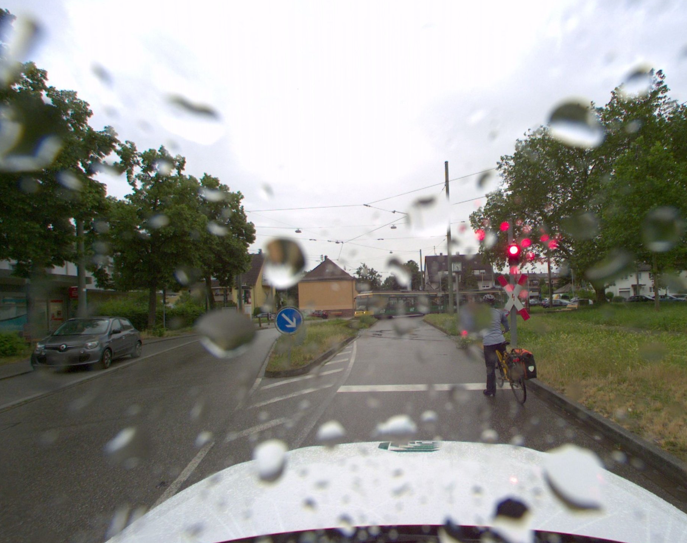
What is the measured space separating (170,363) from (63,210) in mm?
7675

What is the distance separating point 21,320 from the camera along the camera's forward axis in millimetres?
23434

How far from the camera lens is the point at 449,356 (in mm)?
9731

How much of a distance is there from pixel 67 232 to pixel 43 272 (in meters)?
2.07

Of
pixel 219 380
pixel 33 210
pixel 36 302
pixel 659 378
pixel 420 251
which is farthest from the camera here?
pixel 420 251

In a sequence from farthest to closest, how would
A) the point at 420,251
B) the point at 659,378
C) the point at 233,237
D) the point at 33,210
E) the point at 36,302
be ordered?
the point at 420,251
the point at 233,237
the point at 36,302
the point at 33,210
the point at 659,378

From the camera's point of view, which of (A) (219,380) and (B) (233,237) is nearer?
(A) (219,380)

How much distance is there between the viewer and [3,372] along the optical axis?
11937 millimetres

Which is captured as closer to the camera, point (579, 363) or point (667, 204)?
point (579, 363)

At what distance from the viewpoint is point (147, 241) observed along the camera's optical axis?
77.0 ft

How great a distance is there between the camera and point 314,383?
8765mm

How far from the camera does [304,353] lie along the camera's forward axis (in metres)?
10.7

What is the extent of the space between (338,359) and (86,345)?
290 inches

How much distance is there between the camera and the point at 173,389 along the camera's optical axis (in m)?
8.04

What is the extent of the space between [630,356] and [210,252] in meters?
27.7

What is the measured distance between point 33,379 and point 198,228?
14473 millimetres

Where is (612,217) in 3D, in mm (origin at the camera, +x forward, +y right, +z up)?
(18579, 15092, 3063)

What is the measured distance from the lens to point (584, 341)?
726 cm

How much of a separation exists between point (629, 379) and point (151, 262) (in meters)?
24.7

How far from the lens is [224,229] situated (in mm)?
32186

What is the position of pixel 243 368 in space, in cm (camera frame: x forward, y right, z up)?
(868, -217, -222)

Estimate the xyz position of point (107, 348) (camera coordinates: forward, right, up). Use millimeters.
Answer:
(12271, -6954, -2371)

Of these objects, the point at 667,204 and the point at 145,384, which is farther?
the point at 667,204
